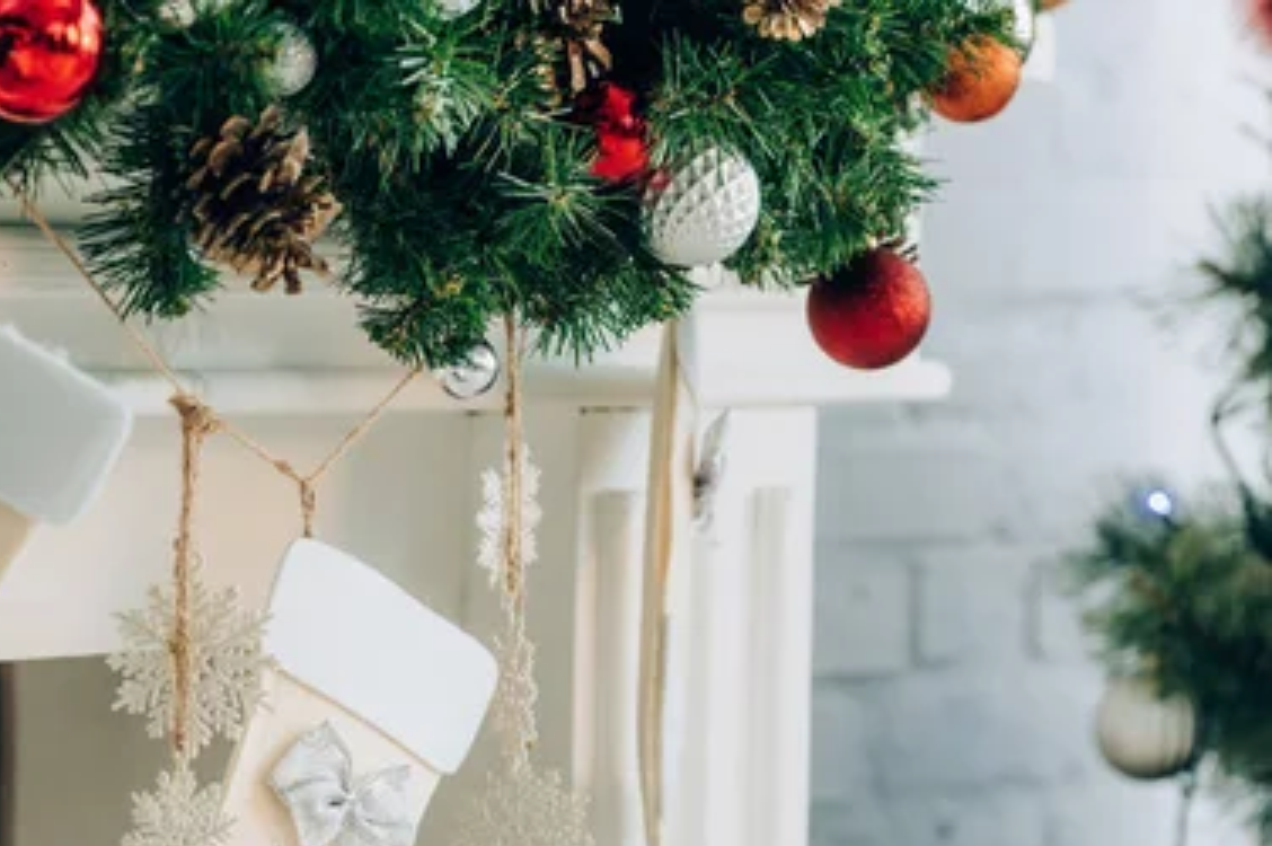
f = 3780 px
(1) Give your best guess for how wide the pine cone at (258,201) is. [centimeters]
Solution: 7.1 centimeters.
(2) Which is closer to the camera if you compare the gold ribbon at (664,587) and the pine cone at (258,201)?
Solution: The pine cone.
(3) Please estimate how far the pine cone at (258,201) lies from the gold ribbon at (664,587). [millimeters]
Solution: 522 millimeters.
